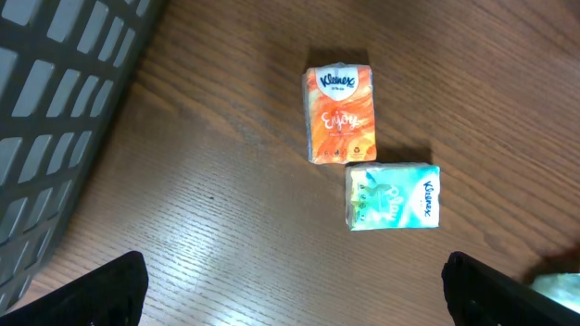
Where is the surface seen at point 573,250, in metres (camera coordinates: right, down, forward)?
(0.277, 0.086, 0.289)

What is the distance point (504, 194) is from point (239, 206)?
246mm

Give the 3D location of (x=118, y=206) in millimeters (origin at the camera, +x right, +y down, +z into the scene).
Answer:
(-145, 37, 253)

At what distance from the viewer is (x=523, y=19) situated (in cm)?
26.4

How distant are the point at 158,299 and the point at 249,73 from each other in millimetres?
212

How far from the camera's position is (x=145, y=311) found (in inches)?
10.38

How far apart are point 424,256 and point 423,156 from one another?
9.4 cm

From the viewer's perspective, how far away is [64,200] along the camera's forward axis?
0.22m

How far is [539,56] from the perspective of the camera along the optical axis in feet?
0.88

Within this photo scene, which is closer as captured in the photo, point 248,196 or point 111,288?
point 111,288

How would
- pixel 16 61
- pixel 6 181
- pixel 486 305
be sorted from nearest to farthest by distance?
pixel 486 305 < pixel 16 61 < pixel 6 181

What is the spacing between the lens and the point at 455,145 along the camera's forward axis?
270 mm

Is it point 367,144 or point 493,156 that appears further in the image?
point 493,156

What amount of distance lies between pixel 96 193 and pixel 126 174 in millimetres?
29

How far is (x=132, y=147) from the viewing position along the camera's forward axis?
249mm

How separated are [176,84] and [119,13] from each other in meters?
0.08

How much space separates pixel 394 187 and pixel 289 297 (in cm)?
13.7

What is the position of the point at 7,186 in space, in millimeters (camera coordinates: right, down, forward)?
(-135, 11, 143)

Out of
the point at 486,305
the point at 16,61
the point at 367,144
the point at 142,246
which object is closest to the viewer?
the point at 486,305

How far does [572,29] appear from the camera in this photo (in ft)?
0.88

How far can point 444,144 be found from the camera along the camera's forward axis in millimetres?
269

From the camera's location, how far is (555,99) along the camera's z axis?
273 mm

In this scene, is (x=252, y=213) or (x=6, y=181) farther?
(x=252, y=213)
